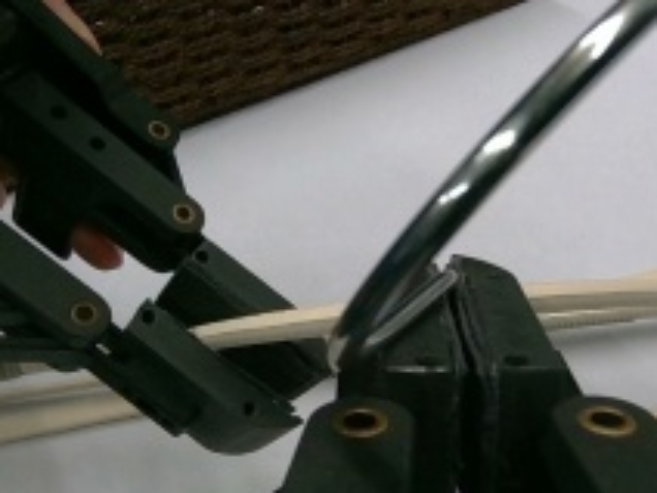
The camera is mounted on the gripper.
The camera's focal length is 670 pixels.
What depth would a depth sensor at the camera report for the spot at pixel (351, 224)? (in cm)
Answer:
Looks like 29.9 cm.
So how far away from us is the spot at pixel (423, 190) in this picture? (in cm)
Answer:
Maybe 31.1 cm.
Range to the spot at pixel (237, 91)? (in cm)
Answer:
37.9 cm, roughly.
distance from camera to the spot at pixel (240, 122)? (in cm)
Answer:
The spot at pixel (240, 122) sits about 38.1 cm away.
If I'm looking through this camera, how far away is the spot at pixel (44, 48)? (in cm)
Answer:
Roughly 15.7 cm from the viewpoint.
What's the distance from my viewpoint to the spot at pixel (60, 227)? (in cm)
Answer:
17.0 cm.
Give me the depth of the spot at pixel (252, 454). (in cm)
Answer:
Roughly 22.0 cm.
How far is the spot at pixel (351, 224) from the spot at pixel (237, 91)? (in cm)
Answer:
12.5 cm or so.
